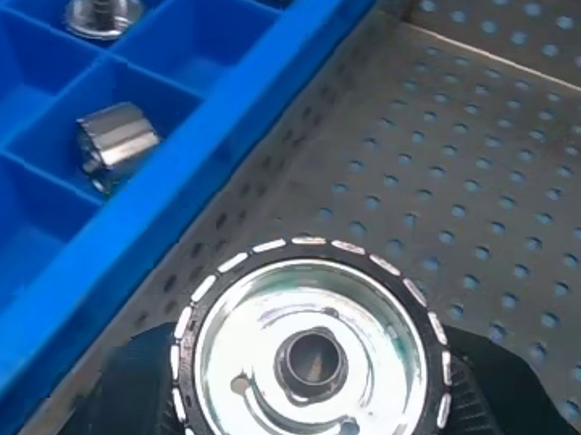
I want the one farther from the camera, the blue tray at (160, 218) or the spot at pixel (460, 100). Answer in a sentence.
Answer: The spot at pixel (460, 100) is further away.
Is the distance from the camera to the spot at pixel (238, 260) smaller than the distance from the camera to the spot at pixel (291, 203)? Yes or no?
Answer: Yes
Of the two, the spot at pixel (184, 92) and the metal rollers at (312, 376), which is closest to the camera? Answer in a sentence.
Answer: The metal rollers at (312, 376) are closest.
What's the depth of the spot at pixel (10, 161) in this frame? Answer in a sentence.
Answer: That's 20.6 cm.
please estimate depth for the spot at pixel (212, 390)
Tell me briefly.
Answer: Somewhere near 8.4 cm.
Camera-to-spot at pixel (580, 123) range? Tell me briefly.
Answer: Close to 33.3 cm.
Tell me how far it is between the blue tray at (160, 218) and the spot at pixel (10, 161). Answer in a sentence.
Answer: It comes to 6.2 cm.
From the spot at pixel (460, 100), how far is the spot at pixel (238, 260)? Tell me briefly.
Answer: approx 26.6 cm
